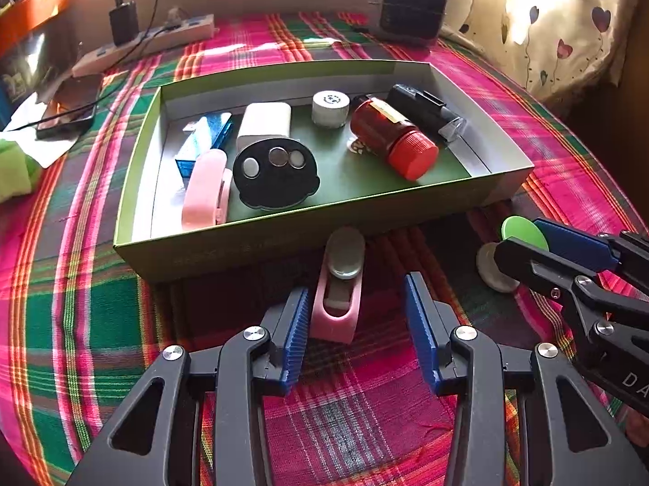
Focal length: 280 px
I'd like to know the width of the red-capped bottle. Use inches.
1.2

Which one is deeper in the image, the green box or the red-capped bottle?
red-capped bottle

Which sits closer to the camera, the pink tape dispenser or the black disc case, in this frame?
pink tape dispenser

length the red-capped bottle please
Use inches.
2.4

